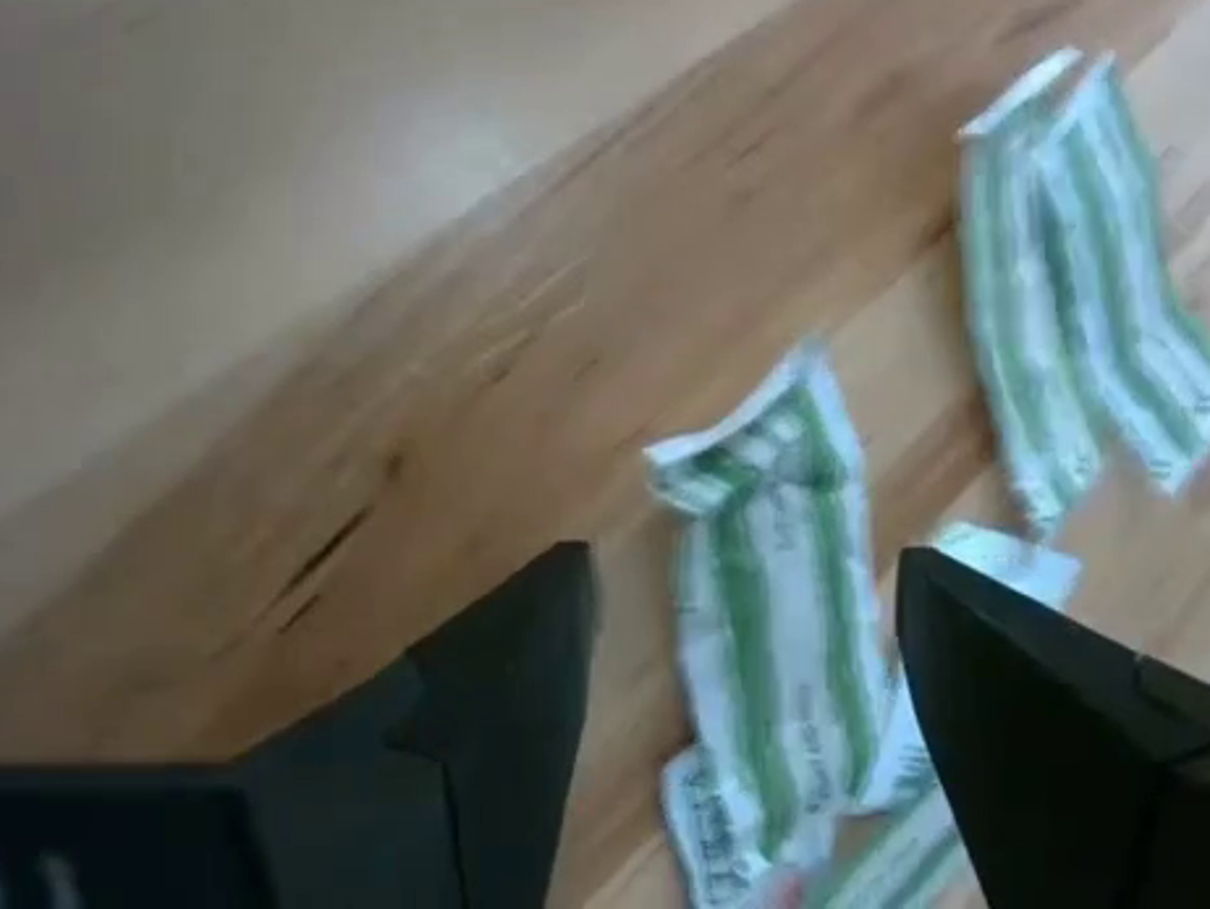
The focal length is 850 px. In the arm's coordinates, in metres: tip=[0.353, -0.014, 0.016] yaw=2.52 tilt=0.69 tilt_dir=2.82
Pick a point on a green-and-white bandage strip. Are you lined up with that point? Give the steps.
Green-and-white bandage strip: at (763, 478)
Spot straight below the gripper: (674, 563)
Gap right in the picture ≈ 0.015 m
Gap up in the picture ≈ 0.011 m
Picture right, in the arm's axes = (cos(yaw), sin(yaw)) = (cos(2.52), sin(2.52)) = (-0.813, 0.582)
Picture up, in the arm's axes = (-sin(yaw), cos(yaw)) = (-0.582, -0.813)
Move = gap right * picture right + gap up * picture up = 0.015 * (-0.813, 0.582) + 0.011 * (-0.582, -0.813) = (-0.019, 0.000) m
New position = tip + move = (0.353, -0.014) + (-0.019, 0.000) = (0.334, -0.014) m
Length of the move = sqrt((-0.019)^2 + 0.000^2) = 0.019 m
Lined up (within 0.02 m)? 0.019 < 0.02, so yes
